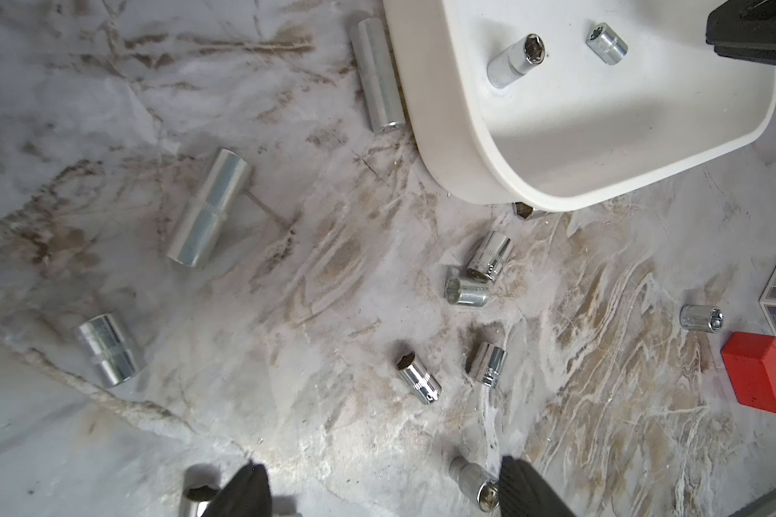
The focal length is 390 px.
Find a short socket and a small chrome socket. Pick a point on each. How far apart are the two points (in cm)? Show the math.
Short socket: at (413, 372), depth: about 19.5 cm
Small chrome socket: at (607, 45), depth: about 25.8 cm
Gap across the image: about 23.1 cm
Depth gap = 25.8 - 19.5 = 6.3 cm
Distance = sqrt(gap across the image^2 + depth gap^2) = sqrt(23.1^2 + 6.3^2) = 23.9 cm
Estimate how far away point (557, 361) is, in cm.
25.4
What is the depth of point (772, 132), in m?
0.368
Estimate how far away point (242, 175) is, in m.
0.162
